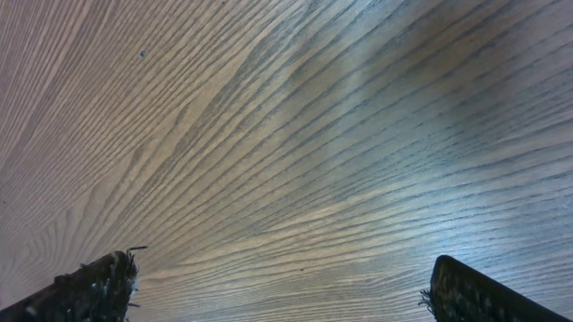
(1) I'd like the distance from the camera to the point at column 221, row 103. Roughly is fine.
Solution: 21 cm
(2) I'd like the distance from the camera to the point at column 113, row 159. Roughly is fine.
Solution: 29 cm
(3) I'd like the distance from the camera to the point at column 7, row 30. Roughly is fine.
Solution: 26 cm
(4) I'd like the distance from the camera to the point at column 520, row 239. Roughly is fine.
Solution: 18 cm
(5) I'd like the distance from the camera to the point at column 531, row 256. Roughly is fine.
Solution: 18 cm
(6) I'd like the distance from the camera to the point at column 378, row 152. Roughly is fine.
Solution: 19 cm
